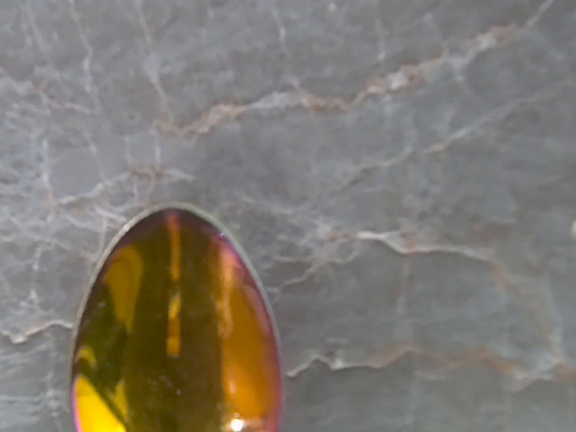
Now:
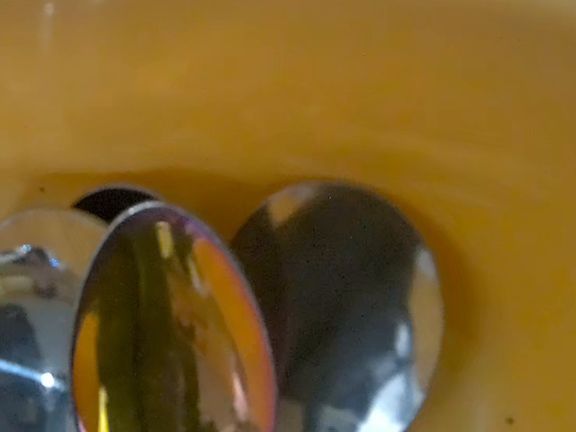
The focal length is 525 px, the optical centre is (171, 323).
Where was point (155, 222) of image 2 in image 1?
moved
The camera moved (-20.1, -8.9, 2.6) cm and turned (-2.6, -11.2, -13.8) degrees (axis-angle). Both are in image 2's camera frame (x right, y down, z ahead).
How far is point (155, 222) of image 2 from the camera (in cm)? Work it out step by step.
Match in image 1: it moved, so can't triangulate
Estimated depth ≈ 7.8 cm
